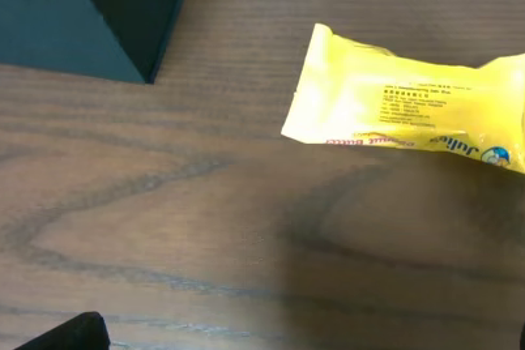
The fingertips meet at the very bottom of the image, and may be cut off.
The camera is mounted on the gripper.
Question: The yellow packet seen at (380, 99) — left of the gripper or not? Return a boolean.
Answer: false

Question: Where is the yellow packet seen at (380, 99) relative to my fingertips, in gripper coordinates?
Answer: 0.034 meters to the right, 0.026 meters up, 0.130 meters forward

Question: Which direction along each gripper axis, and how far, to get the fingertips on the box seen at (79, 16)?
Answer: 0.103 meters to the left, 0.063 meters up, 0.130 meters forward

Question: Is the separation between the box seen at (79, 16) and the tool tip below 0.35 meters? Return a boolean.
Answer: true

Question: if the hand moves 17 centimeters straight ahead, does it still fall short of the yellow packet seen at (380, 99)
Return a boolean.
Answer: false

